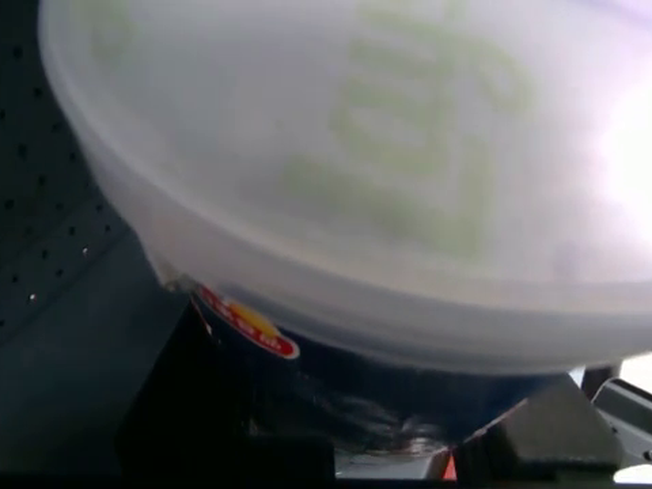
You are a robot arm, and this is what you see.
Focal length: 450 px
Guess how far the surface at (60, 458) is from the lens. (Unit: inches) 10.1 inches.
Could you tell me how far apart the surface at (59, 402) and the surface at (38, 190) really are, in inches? 5.3 inches.
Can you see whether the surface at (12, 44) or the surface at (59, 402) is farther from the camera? The surface at (59, 402).
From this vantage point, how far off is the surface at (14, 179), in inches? 10.3 inches.
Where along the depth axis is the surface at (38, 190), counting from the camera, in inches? 11.0 inches.
